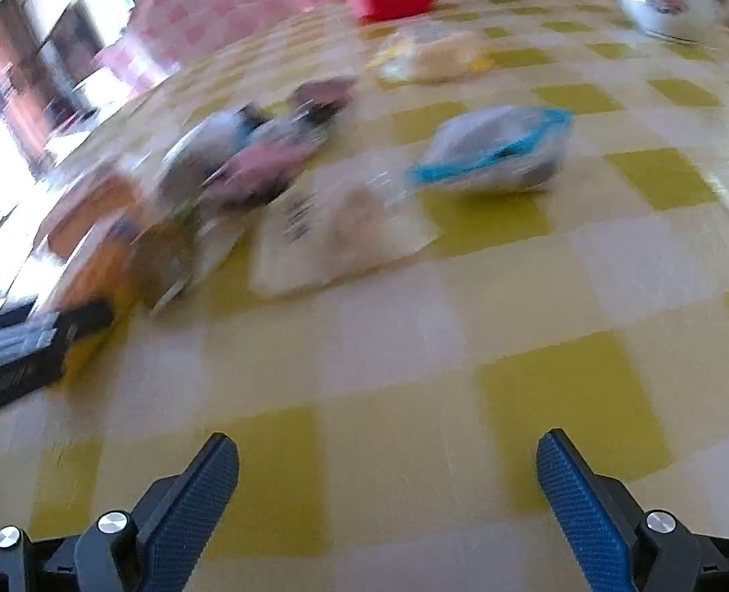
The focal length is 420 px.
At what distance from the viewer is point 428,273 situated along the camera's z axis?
179mm

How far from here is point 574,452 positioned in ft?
0.30

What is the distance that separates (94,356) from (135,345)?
37 millimetres

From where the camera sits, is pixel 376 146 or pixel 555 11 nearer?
pixel 376 146

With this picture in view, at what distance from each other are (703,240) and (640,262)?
4.3 centimetres

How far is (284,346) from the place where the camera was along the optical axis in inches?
6.79

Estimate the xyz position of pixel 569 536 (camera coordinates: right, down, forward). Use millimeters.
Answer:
(50, 58, 80)

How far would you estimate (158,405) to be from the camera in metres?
0.17

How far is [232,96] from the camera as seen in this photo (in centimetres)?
46.4

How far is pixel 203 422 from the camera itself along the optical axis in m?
0.16

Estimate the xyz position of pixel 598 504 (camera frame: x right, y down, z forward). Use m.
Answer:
(0.050, 0.044, 0.071)

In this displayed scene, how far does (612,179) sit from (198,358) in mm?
230

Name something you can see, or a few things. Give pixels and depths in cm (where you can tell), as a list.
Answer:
- blue-edged packet (489,155): 17.1 cm
- clear packet (340,229)
- yellow-and-white checked cloth (590,310): 14.4 cm

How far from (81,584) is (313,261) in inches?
5.72

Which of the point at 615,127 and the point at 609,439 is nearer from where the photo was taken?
the point at 609,439

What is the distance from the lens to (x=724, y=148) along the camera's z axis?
18.9cm

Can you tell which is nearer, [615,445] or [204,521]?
[204,521]

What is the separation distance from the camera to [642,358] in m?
0.12
